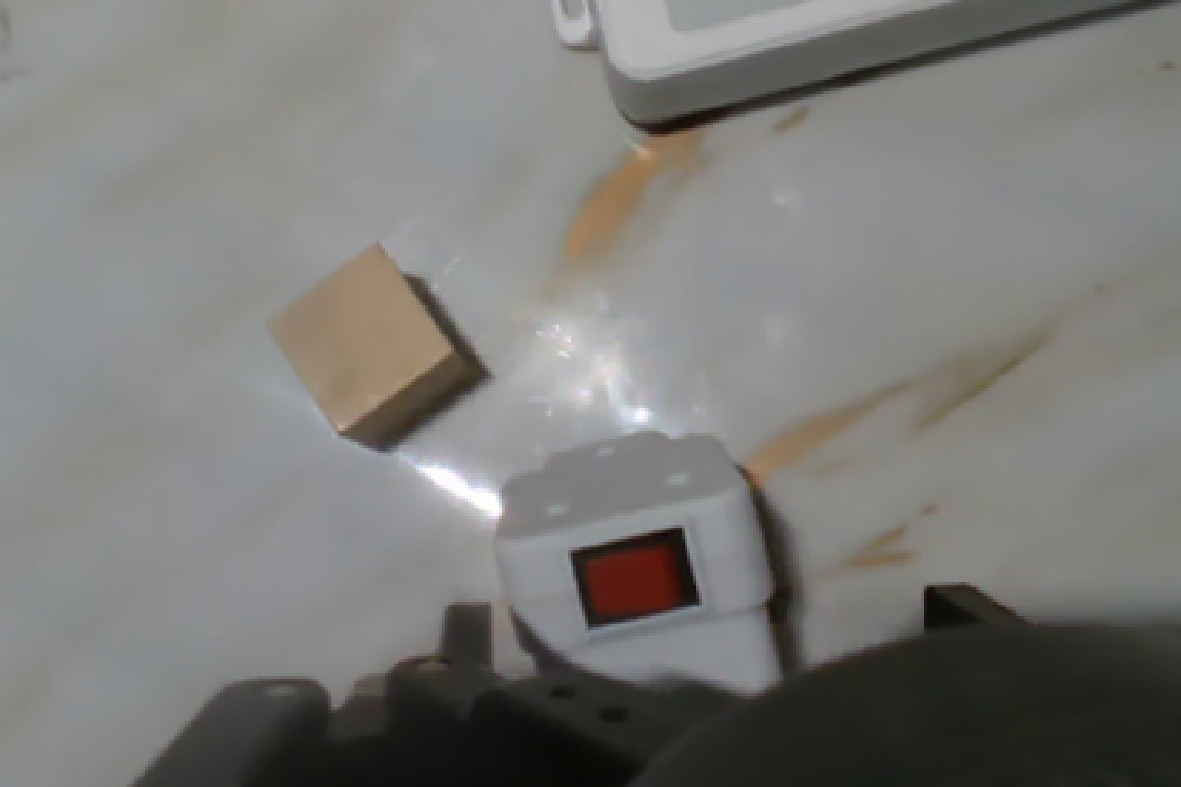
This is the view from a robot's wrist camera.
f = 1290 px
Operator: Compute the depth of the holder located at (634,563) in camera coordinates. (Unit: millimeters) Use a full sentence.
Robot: Seen from the camera, the holder located at (634,563) lies at a depth of 207 millimeters.
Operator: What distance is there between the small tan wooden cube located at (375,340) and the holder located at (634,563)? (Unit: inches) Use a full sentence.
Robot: The 3D distance between the small tan wooden cube located at (375,340) and the holder located at (634,563) comes to 3.3 inches.
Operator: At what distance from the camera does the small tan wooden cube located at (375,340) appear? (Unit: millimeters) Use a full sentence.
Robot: The camera is separated from the small tan wooden cube located at (375,340) by 267 millimeters.
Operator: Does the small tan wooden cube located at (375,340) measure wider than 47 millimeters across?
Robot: No.
